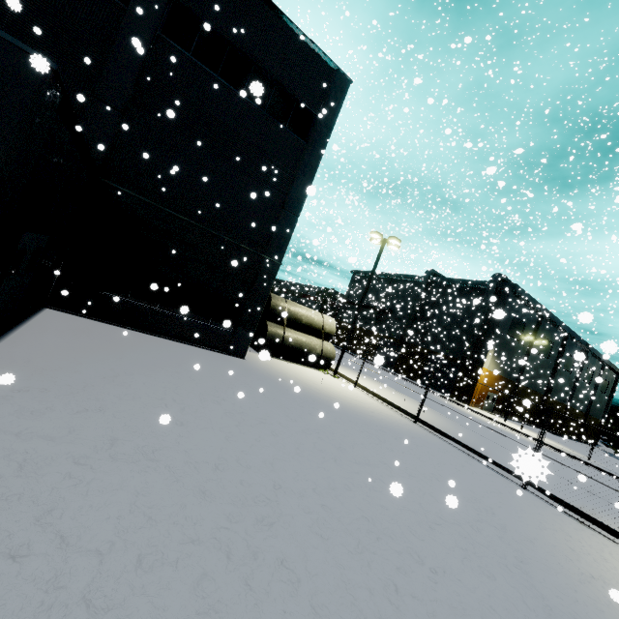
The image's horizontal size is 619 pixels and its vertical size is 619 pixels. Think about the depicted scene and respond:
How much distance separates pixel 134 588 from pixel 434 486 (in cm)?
757

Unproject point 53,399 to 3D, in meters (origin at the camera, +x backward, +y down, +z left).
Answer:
(-5.50, 1.61, 4.55)

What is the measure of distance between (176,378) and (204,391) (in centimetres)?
93

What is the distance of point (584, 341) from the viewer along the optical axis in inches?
1982

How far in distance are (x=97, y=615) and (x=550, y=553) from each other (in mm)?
8850

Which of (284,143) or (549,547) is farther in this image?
(284,143)

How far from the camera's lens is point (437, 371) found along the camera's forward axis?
42.6 meters

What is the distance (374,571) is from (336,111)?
58.0 ft

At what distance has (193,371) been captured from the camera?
10203 millimetres

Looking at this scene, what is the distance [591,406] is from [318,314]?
66430 mm

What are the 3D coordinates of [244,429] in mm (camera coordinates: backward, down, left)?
(-7262, 2825, 1532)

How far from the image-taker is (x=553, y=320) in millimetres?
43500

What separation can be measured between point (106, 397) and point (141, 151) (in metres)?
10.0

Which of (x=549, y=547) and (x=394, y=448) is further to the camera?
(x=394, y=448)

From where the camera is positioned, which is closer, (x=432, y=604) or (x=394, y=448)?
(x=432, y=604)

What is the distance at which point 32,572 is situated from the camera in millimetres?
2721

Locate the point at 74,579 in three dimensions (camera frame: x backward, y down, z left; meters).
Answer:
(-2.79, 2.43, 2.11)

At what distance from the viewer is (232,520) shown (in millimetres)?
4227

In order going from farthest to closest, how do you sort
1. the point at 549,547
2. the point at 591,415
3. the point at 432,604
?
1. the point at 591,415
2. the point at 549,547
3. the point at 432,604

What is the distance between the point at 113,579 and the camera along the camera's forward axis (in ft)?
9.51

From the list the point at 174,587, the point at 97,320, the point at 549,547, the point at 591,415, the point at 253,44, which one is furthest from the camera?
the point at 591,415

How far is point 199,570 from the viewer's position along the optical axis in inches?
131

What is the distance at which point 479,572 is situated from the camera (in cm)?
520
